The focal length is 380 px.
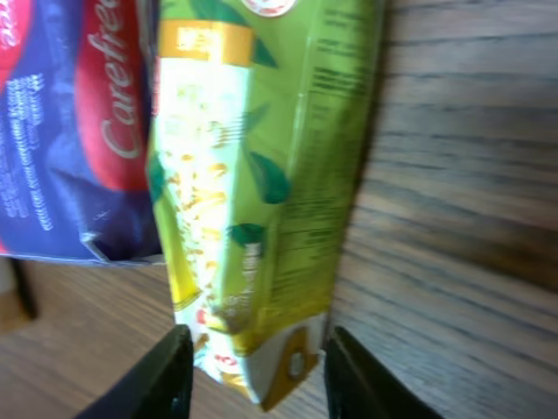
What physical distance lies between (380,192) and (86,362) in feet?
0.70

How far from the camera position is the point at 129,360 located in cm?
20.7

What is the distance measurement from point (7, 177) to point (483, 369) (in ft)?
0.54

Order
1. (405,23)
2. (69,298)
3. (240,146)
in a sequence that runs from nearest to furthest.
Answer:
1. (240,146)
2. (405,23)
3. (69,298)

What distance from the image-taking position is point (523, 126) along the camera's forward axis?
0.10m

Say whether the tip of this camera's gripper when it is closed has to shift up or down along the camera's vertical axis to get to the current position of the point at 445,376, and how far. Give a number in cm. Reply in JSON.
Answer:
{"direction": "down", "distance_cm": 2.0}

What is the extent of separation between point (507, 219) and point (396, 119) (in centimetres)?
4.2

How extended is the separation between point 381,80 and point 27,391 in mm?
335

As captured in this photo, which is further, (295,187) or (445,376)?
(445,376)

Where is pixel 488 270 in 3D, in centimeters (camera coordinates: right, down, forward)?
(6.1, 1.8, 11.3)

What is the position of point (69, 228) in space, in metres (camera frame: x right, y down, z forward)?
(-0.067, 0.006, 0.116)

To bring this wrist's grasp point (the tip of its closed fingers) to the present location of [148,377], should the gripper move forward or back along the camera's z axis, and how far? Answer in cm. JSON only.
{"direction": "back", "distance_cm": 2.9}

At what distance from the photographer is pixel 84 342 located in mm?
227

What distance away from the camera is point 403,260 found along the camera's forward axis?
12.4cm

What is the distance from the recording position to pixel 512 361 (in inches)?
4.50

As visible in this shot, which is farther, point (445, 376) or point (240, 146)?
point (445, 376)

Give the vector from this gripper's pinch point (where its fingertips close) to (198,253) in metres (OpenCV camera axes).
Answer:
(-0.015, -0.023, 0.002)

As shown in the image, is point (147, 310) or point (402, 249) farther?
point (147, 310)

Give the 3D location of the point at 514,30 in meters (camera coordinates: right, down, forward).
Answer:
(0.060, -0.046, 0.099)

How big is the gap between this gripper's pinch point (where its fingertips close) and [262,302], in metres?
0.01

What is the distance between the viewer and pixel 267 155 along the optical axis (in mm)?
91

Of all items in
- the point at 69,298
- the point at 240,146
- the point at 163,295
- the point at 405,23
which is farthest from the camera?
the point at 69,298

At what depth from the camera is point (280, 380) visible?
0.376 ft

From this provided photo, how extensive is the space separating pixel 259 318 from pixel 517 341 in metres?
0.07

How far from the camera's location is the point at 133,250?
127mm

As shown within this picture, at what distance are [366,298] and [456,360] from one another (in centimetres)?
3.2

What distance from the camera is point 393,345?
5.16 inches
